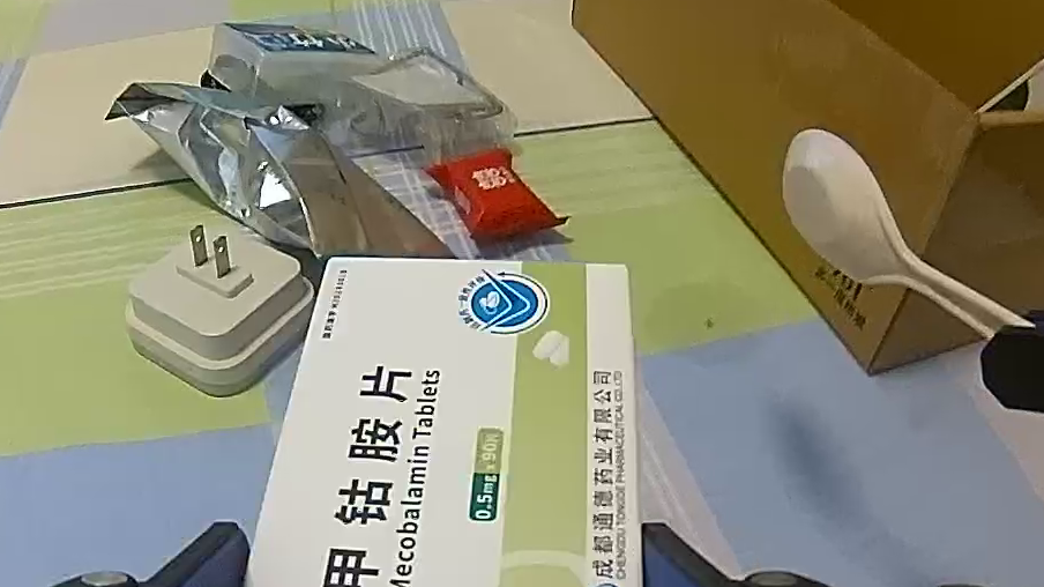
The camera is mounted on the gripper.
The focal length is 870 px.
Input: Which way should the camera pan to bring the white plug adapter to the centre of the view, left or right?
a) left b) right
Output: a
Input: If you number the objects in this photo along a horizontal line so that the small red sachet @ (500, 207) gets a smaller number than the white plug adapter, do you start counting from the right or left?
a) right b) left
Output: a
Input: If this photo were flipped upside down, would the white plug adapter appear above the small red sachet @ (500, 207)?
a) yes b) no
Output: a
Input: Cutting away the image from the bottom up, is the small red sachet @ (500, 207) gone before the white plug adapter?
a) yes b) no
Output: b
